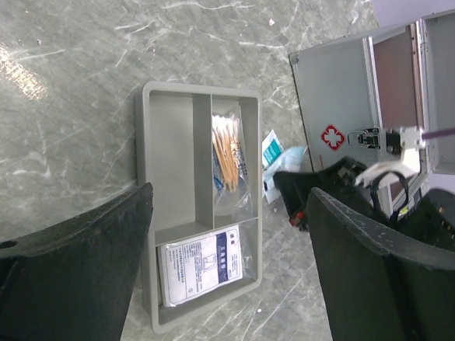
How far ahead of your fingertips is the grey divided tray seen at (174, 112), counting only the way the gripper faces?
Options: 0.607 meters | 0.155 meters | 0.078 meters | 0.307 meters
0.155 meters

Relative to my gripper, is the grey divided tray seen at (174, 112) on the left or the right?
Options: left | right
left

